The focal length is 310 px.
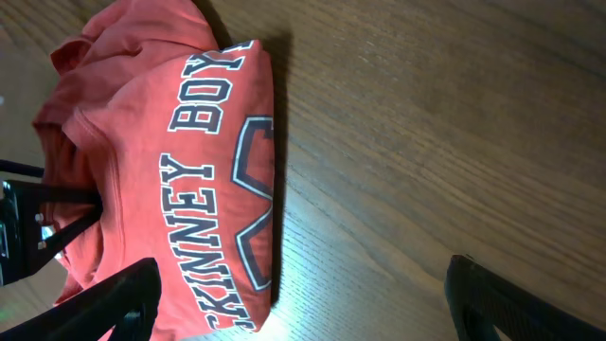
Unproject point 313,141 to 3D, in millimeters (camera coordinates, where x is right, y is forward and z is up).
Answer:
(11, 253, 23)

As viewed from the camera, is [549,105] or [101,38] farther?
[101,38]

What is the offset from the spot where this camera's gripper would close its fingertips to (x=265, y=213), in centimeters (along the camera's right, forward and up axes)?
(-2.7, 14.8, 0.0)

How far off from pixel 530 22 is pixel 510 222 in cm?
13.8

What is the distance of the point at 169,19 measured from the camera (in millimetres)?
254

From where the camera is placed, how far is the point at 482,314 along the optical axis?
0.257ft

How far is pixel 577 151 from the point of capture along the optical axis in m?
0.206

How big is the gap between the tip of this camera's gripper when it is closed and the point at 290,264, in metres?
0.182

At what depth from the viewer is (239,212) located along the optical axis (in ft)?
0.761

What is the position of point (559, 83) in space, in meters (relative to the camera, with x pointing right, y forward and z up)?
(0.174, 0.205, 0.057)

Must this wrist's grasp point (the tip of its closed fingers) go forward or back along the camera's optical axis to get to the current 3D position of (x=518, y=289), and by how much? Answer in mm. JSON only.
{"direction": "back", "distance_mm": 24}

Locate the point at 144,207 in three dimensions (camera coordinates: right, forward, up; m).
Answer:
(-0.128, 0.251, -0.032)

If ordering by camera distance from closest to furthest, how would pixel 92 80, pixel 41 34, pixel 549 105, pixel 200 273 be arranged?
pixel 549 105 < pixel 200 273 < pixel 92 80 < pixel 41 34

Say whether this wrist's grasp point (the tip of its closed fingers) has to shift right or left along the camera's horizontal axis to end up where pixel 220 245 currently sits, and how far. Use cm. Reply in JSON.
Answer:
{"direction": "left", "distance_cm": 6.1}

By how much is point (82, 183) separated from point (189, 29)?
0.538 ft

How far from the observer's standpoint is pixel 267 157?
24.0 cm

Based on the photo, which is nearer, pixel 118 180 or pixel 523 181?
pixel 523 181

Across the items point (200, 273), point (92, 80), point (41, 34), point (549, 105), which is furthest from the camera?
point (41, 34)

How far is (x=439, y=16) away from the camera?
0.718 ft

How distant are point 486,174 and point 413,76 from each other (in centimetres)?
8.9

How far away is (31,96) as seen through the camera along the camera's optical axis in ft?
1.077

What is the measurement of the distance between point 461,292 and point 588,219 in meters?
0.195

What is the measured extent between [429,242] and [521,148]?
0.094 metres

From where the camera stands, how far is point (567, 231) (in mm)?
212

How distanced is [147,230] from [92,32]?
7.56 inches

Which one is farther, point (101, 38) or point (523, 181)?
point (101, 38)

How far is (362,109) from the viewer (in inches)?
9.45
